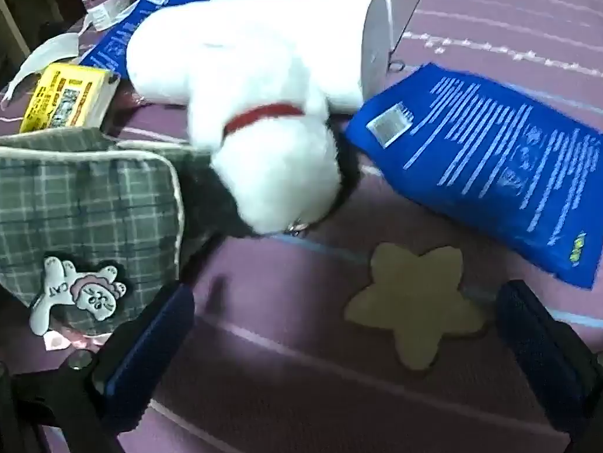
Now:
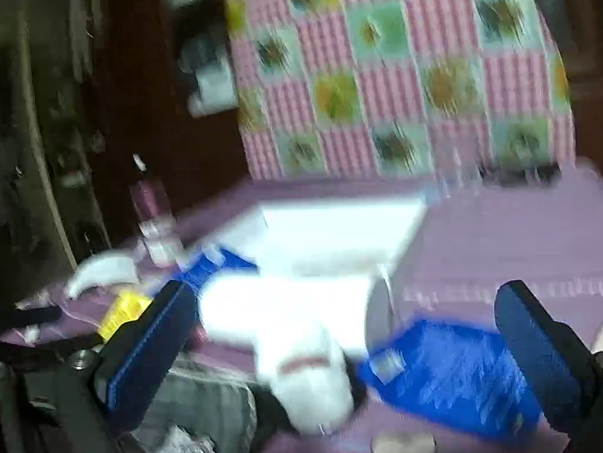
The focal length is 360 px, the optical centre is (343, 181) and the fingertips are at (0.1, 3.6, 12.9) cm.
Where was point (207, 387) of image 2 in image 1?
[95, 168]
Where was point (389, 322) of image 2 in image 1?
[387, 63]
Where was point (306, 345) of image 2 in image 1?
[269, 85]
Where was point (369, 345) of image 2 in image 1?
[364, 88]
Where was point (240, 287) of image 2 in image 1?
[183, 21]
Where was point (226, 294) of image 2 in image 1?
[163, 32]
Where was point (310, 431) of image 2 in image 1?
[272, 225]
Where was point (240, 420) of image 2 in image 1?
[157, 223]
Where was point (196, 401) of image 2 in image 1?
[77, 199]
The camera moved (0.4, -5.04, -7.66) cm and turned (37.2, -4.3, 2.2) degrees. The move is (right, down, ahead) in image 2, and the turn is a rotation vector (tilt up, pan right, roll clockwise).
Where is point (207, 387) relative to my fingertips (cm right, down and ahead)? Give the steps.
Match in image 1: (95, 168)
Lens distortion: significant, but it mostly cancels in the depth
Corrected for the turn = (95, 168) rotated by (-37.2, 4.3, -2.2) degrees = (88, 440)
Parallax in x = 88 - 207 = -119 px
Pixels from centre = 88 - 343 = -255 px
Depth = (focal length × move right - pixels from centre × move ahead) / parallax = (360 × 0.4 - (-255) × (-7.66)) / (-119) = (144 - 1953.3) / (-119) = -1809.3 / (-119) = 15.2 cm
Right of the camera ≈ -6.9 cm
Down from the camera ≈ 10.4 cm
Offset = (right, down, depth) - fingertips = (-6.9, 10.4, 15.2) - (0.1, 3.6, 12.9) = (-7.0, 6.8, 2.3) cm
Would closing now pinch that exact spot? no
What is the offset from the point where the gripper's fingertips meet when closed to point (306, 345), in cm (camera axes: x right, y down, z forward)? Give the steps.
Match in image 1: (269, 85)
Lens distortion: too large to triangulate
Estimated depth ≈ 20.1 cm
Right of the camera ≈ -2.2 cm
Down from the camera ≈ 9.9 cm
Offset = (right, down, depth) - fingertips = (-2.2, 9.9, 20.1) - (0.1, 3.6, 12.9) = (-2.3, 6.3, 7.2) cm
Would closing now pinch that exact spot? no
